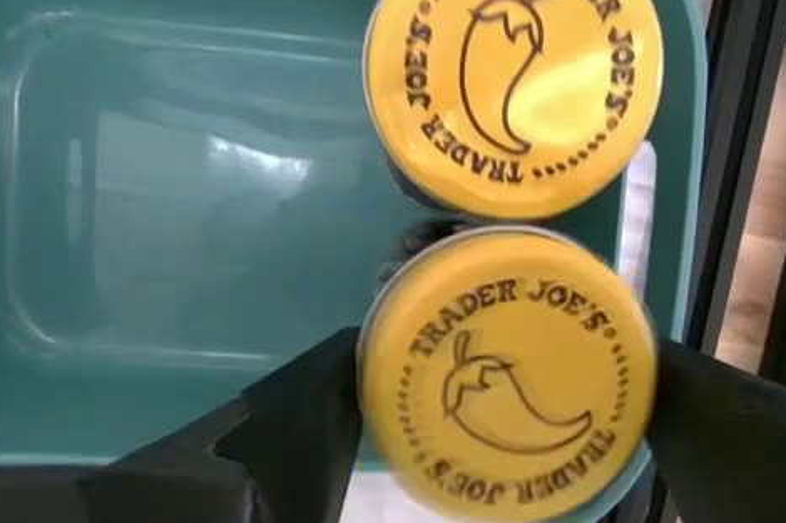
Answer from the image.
**Distance and direction, both horizontal and vertical, from the gripper's aim to the teal bin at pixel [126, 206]? I need it in cm. Round it. Answer in a sentence.**
In its own frame, the gripper should go toward the teal bin by 12 centimeters to the left and 1 centimeter up.

**How much space is there between your fingertips and the yellow-lidded jar? I need it in cm. Round it. Answer in a sentence.**
The yellow-lidded jar is located 2 centimeters from the end effector's fingertips.

**Could you estimate how far the teal bin is from the camera? I need it in cm. Round it. Answer in a sentence.**
The range from the camera to the teal bin is 18 centimeters.

